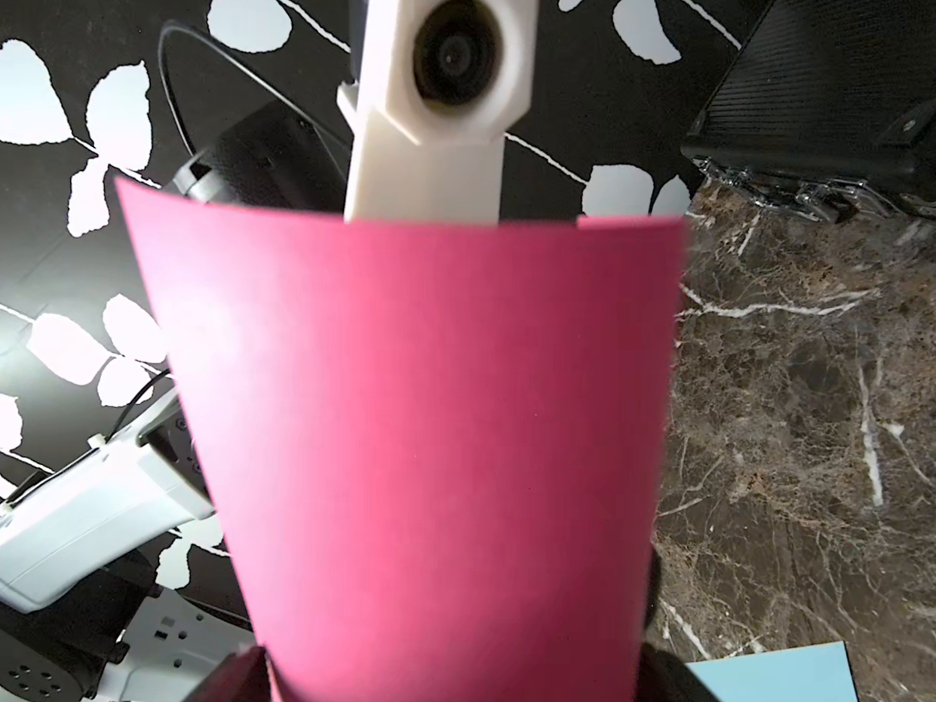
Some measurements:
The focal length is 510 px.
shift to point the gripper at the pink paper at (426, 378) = left: 0 centimeters / up: 6 centimeters
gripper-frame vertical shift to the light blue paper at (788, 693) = down: 18 centimeters
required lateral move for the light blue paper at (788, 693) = right
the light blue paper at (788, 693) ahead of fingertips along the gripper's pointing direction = 11 centimeters
